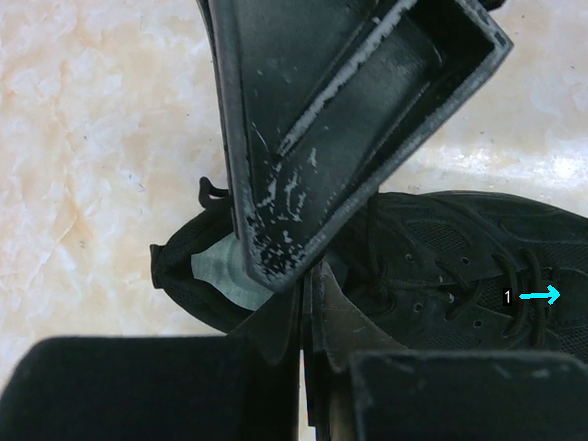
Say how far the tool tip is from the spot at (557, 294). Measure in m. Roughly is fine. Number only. 0.12
